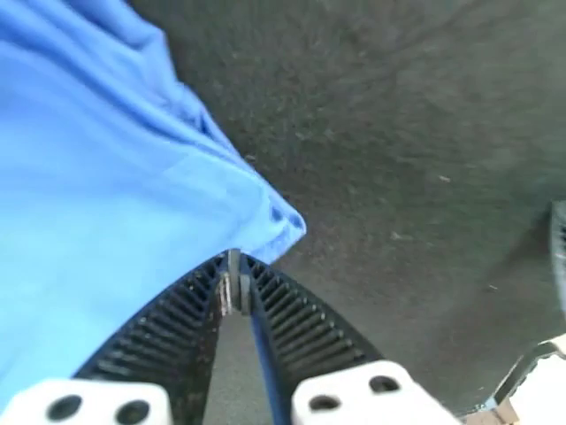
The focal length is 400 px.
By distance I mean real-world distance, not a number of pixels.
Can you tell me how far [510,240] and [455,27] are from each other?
87 mm

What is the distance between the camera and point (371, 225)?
0.159 meters

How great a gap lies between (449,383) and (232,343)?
11.3 cm

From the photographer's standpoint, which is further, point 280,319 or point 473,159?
point 473,159

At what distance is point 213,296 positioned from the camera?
110 millimetres

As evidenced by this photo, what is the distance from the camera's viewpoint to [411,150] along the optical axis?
14.4 centimetres

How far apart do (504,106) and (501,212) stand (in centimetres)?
4.2

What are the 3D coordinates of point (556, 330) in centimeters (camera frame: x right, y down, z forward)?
(13.2, 5.7, 18.7)

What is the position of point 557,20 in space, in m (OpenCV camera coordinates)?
(0.086, -0.056, 0.120)

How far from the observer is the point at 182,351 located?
0.088 metres

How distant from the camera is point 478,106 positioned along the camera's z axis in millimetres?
136

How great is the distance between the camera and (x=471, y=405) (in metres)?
0.214

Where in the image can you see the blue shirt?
(106, 177)

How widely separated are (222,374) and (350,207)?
0.115m

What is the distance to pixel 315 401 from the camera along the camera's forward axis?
0.246ft

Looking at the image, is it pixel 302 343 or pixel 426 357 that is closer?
pixel 302 343

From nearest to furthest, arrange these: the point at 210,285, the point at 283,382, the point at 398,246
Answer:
the point at 283,382 → the point at 210,285 → the point at 398,246

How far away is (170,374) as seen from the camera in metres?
0.081
